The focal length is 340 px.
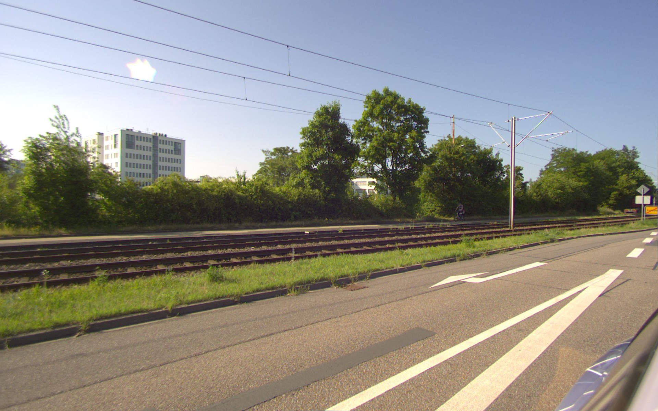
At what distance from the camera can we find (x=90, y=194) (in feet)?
58.3

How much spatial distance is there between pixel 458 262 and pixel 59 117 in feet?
61.4

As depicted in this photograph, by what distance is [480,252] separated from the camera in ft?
34.5

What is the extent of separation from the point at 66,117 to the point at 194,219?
793 cm

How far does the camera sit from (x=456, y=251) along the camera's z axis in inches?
397

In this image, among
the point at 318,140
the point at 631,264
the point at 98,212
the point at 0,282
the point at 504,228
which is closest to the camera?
the point at 0,282

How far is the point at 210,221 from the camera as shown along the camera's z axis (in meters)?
21.5

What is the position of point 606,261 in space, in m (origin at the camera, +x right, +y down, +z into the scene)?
(7.58, 1.54, 9.16)

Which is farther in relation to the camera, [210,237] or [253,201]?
[253,201]

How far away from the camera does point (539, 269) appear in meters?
8.18

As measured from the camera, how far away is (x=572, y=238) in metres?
15.7

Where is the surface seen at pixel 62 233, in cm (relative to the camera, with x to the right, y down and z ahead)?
(-1245, 144, 1613)

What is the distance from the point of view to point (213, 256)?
9.91 metres

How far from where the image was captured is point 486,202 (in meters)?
40.3

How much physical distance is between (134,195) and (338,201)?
14.6 m

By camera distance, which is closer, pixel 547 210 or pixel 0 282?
pixel 0 282

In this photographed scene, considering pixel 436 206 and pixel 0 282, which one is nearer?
pixel 0 282

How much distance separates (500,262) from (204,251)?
9115 mm

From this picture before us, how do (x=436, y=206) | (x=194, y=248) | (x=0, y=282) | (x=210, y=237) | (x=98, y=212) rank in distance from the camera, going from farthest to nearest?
(x=436, y=206)
(x=98, y=212)
(x=210, y=237)
(x=194, y=248)
(x=0, y=282)

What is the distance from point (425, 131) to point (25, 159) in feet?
92.4

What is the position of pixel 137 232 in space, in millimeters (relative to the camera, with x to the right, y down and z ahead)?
(-9761, 1573, 17771)

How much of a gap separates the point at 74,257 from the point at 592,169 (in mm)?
74650

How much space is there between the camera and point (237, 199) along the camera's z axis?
875 inches
